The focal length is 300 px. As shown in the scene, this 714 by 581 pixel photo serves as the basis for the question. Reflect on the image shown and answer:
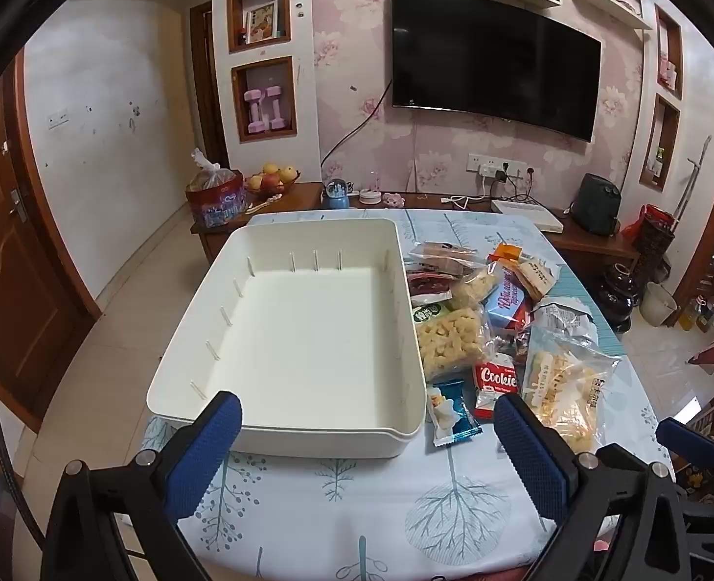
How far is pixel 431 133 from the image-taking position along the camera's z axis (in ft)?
4.184

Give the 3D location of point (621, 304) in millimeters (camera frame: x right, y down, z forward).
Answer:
(1270, 42, 1031)

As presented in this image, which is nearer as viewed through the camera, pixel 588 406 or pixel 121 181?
pixel 588 406

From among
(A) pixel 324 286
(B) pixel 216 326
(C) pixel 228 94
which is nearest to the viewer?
(B) pixel 216 326

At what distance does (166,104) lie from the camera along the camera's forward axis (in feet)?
5.948

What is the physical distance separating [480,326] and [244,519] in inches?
11.71

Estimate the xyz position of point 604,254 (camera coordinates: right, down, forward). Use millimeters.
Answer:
(1244, -208, 1139)

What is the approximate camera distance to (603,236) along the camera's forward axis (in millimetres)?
1222

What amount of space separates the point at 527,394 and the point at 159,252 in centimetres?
236.9

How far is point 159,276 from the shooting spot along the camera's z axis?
165.8 centimetres

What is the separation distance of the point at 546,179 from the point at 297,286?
61.14 inches

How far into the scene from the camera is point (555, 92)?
0.983m

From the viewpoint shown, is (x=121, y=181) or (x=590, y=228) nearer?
(x=590, y=228)

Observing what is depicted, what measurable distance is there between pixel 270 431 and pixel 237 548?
0.431 ft

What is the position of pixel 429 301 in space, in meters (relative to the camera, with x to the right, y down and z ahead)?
(0.092, 0.014, 0.377)

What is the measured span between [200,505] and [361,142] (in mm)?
1461

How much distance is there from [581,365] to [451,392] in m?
0.148

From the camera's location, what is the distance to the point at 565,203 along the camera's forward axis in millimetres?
1394

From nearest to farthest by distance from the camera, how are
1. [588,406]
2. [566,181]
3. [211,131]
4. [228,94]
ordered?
[588,406]
[228,94]
[566,181]
[211,131]

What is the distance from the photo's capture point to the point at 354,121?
49.74 inches

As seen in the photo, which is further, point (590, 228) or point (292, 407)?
point (590, 228)

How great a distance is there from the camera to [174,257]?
1820 millimetres

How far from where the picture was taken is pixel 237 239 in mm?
432
